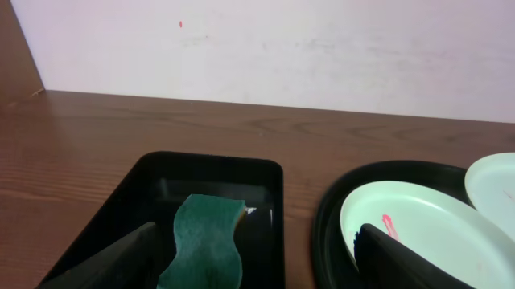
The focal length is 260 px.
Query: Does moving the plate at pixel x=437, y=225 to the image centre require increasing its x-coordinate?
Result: no
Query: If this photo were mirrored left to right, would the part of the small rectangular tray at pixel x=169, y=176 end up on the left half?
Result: no
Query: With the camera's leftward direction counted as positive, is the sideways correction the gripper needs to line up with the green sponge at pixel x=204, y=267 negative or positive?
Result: positive
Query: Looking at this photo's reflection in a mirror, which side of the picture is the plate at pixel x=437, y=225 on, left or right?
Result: left
